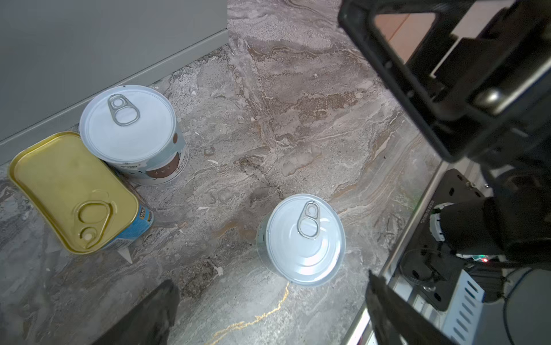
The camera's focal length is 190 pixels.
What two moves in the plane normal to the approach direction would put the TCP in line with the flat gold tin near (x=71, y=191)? Left: 16.2 cm / up: 0.7 cm.
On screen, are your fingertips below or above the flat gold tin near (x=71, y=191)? Below.
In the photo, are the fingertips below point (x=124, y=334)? No.
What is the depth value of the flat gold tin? 15.9 cm.
